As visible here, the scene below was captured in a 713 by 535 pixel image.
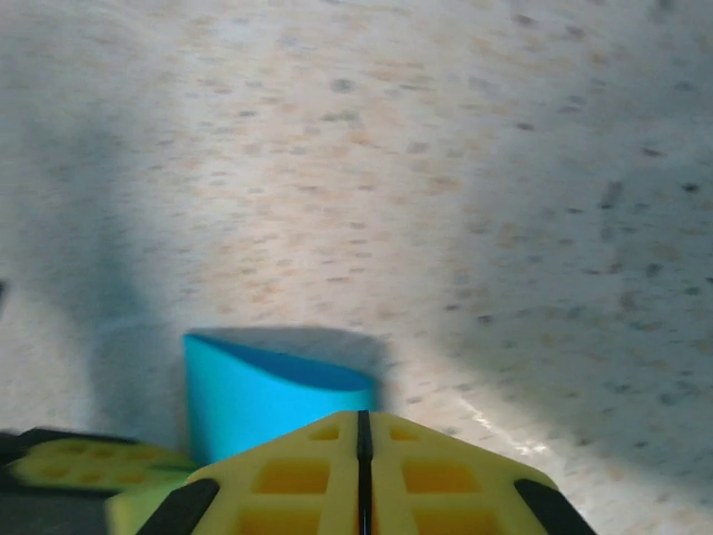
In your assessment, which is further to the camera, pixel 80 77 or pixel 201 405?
pixel 80 77

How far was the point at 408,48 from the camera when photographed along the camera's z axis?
0.351 feet

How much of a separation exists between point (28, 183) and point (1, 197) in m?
0.040

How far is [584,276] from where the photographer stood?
9.0cm

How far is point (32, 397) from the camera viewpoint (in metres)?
0.265

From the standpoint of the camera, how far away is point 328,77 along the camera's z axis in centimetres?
12.1

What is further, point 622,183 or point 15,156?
point 15,156

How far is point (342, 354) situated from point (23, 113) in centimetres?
23.3

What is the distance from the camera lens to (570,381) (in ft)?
0.307

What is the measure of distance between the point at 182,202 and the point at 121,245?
0.159 feet

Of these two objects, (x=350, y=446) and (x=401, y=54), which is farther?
(x=401, y=54)

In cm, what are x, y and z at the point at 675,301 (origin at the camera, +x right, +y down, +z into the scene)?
(6.0, 0.6, 8.2)

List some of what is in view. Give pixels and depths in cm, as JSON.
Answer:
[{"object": "curved paper", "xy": [267, 402], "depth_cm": 13.6}]

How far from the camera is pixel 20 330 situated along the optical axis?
267mm

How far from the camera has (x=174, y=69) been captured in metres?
0.158

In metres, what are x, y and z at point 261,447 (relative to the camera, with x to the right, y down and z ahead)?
(-0.016, 0.030, 0.073)

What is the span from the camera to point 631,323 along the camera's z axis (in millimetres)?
86
